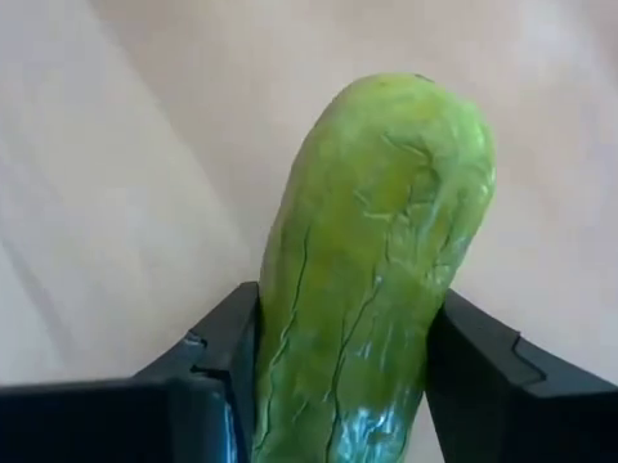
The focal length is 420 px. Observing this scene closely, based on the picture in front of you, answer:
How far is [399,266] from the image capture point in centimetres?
7.9

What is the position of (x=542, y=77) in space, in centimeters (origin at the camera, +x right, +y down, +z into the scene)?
(7.9, -5.2, 13.8)

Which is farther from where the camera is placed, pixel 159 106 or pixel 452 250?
pixel 159 106

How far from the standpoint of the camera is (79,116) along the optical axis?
143 mm

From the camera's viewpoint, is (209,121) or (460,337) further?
(209,121)

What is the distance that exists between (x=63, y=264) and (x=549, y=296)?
16.0cm

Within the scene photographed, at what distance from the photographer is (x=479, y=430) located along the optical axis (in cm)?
7.2

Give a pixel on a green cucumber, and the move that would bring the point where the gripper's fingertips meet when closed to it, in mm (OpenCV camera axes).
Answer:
[370, 257], offset (1, -14, -30)

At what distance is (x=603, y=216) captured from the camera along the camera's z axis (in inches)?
5.27

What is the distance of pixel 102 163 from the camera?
0.465 feet

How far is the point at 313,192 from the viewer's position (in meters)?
0.081

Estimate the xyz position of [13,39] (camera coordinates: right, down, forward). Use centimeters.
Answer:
(-10.5, -6.9, 14.7)

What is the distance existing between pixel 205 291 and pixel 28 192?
7.1cm

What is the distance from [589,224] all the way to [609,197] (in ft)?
0.037

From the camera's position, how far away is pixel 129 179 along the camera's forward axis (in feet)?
0.462

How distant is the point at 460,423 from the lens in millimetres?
80

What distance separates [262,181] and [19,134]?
0.087 m
